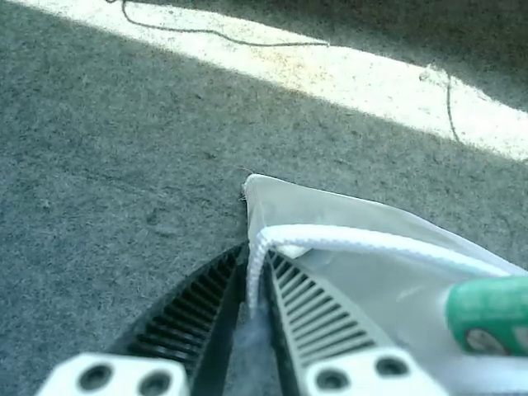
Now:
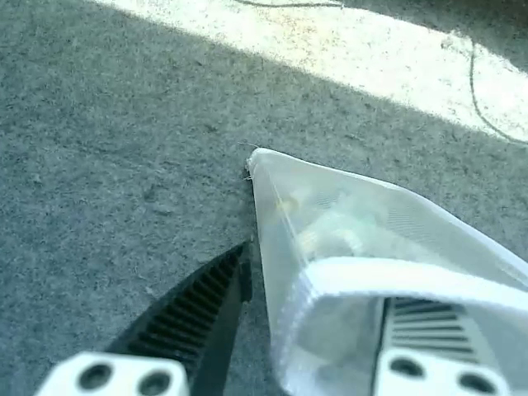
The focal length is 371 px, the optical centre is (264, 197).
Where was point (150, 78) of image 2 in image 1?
[153, 110]
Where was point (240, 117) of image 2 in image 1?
[236, 145]
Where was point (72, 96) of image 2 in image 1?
[81, 127]
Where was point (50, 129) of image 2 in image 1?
[60, 158]
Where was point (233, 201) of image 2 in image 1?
[230, 223]
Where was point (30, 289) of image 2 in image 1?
[36, 310]
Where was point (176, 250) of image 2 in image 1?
[177, 270]
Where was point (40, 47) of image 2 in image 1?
[53, 84]
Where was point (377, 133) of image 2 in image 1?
[364, 157]
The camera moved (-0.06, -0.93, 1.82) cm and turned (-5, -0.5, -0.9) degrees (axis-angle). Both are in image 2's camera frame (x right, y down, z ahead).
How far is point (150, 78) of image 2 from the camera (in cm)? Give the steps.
In image 1: (153, 110)
Lens distortion: small
Corrected for the turn = (153, 110) rotated by (5, 0.5, 0.9) degrees = (155, 74)
Disparity in x = 155 - 150 = 5 px, too small to triangulate
Depth by eye: about 29.2 cm
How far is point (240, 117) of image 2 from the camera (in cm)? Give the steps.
In image 1: (236, 145)
Lens distortion: small
Corrected for the turn = (236, 145) rotated by (5, 0.5, 0.9) degrees = (240, 111)
Disparity in y = 111 - 117 = -6 px, too small to triangulate
Depth by eye: about 29.2 cm
